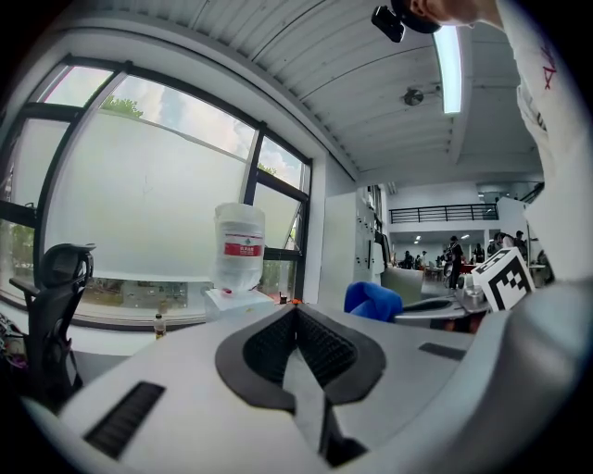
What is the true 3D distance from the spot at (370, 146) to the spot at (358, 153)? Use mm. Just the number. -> 259
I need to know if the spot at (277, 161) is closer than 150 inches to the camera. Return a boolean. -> true
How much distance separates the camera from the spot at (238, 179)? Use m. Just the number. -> 1.270
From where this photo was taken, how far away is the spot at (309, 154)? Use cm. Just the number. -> 194.5
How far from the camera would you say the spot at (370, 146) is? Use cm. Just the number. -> 192.4
